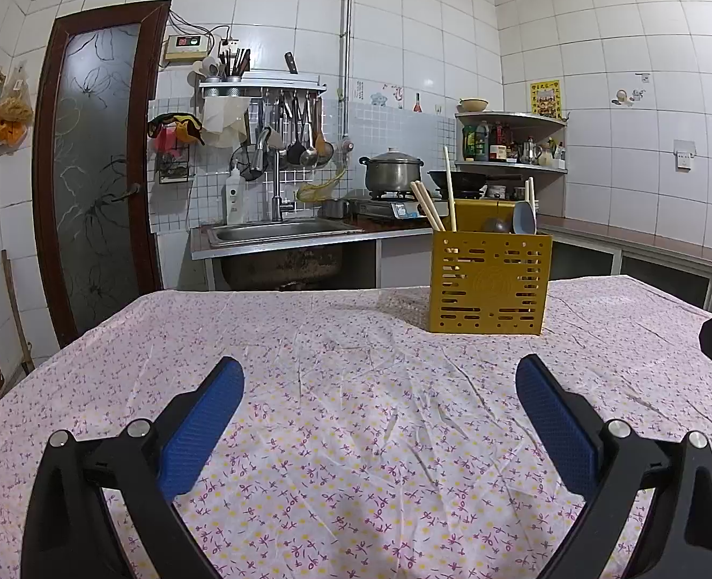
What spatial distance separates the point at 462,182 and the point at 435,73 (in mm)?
815

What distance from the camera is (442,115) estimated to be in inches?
70.41

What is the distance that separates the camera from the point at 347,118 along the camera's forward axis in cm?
146.4

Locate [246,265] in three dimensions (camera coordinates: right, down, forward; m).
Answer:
(-0.354, -0.073, 1.033)

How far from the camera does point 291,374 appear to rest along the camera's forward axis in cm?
32.2

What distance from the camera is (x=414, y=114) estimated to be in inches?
66.94

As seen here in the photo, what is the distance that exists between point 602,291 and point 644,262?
90.6cm

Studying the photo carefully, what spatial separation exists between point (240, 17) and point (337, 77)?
603 mm

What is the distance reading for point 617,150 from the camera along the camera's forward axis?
1364 mm

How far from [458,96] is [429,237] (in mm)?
1204

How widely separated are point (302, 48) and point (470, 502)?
1.760 m

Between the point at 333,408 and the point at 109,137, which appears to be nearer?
the point at 333,408

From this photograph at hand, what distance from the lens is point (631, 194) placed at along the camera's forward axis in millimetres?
1357

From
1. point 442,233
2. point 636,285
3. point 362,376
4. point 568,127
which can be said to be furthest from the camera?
point 568,127

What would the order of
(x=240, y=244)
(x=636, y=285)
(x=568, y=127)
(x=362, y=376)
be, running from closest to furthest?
(x=362, y=376) < (x=636, y=285) < (x=240, y=244) < (x=568, y=127)

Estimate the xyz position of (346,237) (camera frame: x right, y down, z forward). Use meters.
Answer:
(-0.032, -0.163, 1.046)

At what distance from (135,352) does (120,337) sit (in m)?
0.056

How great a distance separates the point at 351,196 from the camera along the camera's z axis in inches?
64.05

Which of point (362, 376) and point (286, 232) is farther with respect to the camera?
point (286, 232)

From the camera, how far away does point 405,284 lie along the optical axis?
1290mm

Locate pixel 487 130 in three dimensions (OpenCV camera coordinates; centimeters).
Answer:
(80.8, -98.2, 177.7)

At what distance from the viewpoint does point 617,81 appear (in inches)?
47.29

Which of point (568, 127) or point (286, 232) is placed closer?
point (286, 232)
